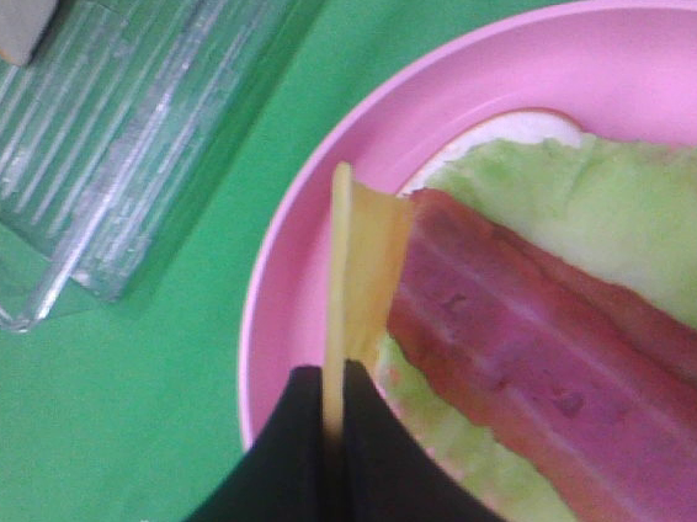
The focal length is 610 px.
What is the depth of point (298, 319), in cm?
21.6
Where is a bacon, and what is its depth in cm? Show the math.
Position in the image: (515, 347)
Opposite edges: (502, 443), (614, 321)
Size in pixels = sqrt((614 - 502)^2 + (443 - 321)^2) = 166 px
Actual size: about 4.7 cm
Depth = focal length * actual size / size in pixels = 610 * 4.7 / 166 = 17.3 cm
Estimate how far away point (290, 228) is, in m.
0.204
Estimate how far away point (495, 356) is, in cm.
18.0
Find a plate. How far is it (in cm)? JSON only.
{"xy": [621, 64], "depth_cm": 19.0}
